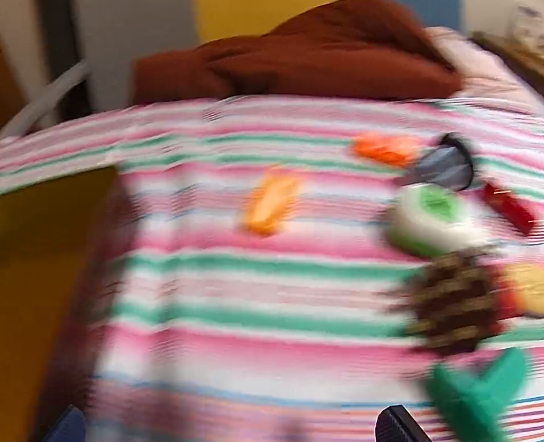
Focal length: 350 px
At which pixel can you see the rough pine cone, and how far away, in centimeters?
(457, 304), 17.9 cm
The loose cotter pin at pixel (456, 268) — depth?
This photo doesn't show any loose cotter pin.
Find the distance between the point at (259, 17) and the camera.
Close to 84.0 cm.
